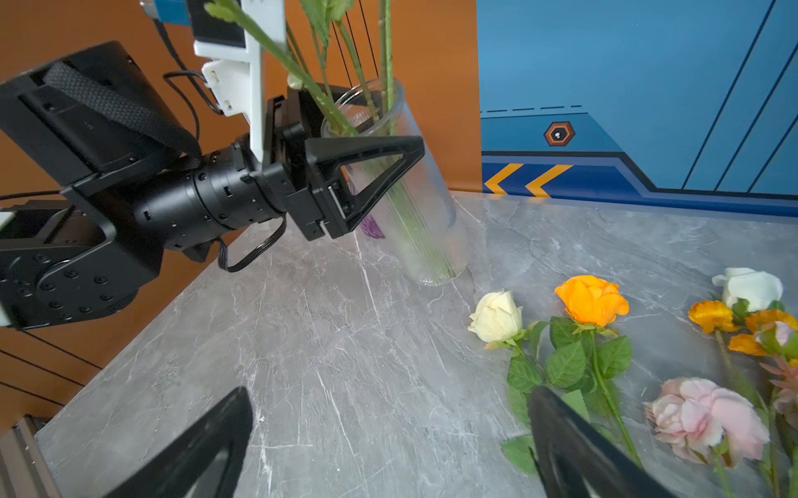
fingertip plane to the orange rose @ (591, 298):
0.212 m
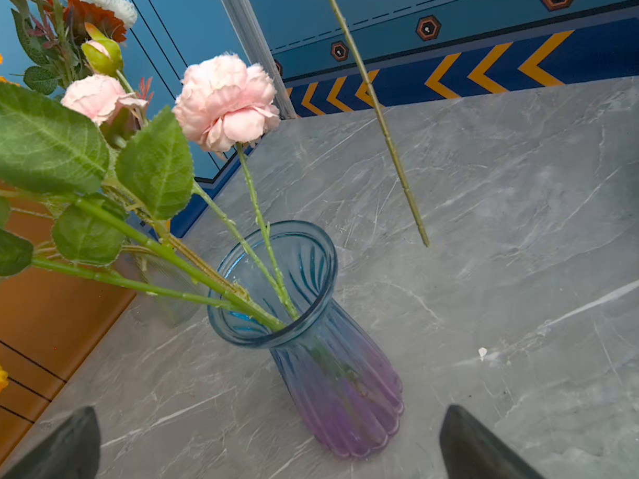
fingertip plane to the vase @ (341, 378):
0.139 m
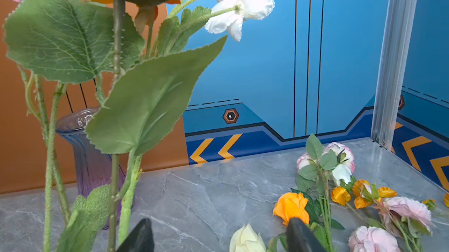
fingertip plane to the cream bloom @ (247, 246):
0.171 m
